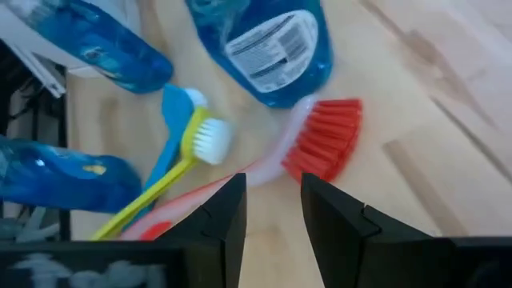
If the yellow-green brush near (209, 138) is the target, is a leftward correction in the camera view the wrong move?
No
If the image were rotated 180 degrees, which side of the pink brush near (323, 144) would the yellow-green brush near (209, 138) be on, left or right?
Right
